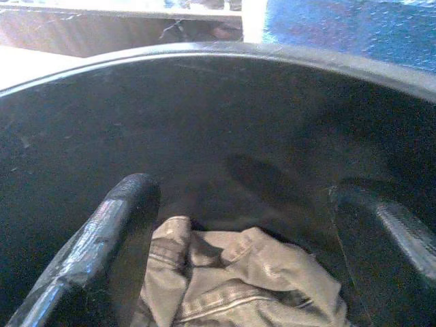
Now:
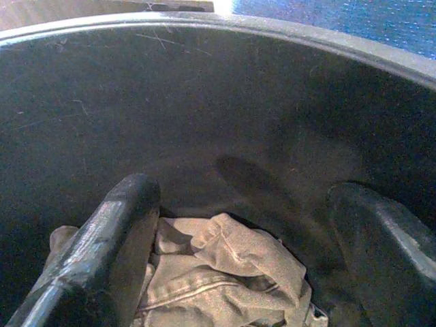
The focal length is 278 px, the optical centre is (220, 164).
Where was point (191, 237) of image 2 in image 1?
[222, 250]
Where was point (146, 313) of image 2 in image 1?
[181, 325]
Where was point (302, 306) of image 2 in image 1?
[338, 323]
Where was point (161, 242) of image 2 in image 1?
[193, 255]
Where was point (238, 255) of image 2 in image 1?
[270, 269]
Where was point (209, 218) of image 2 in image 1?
[240, 231]
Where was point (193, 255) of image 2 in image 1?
[225, 269]
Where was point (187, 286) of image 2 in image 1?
[220, 299]
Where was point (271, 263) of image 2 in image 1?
[304, 279]
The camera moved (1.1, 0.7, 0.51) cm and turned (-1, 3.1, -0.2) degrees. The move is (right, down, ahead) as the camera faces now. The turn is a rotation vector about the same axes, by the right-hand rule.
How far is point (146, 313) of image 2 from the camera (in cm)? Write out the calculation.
In image 1: (181, 325)
Lens distortion: small
Without the rotation = (181, 325) rotated by (1, -3.1, 0.2) degrees = (165, 320)
Shift in x = 165 - 146 = 19 px
Pixels from centre = 165 - 220 = -55 px
Depth = (focal length · move right - pixels from centre · move ahead) / shift = (278 · 1.1 - (-55) · 0.51) / 19 = (305.8 - (-28.05)) / 19 = 333.85 / 19 = 17.6 cm
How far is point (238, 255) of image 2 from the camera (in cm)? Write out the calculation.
In image 1: (270, 269)
Lens distortion: small
Without the rotation = (270, 269) rotated by (1, -3.1, 0.2) degrees = (254, 263)
Shift in x = 254 - 238 = 16 px
Pixels from centre = 254 - 220 = 34 px
Depth = (focal length · move right - pixels from centre · move ahead) / shift = (278 · 1.1 - 34 · 0.51) / 16 = (305.8 - 17.34) / 16 = 288.46 / 16 = 18.0 cm
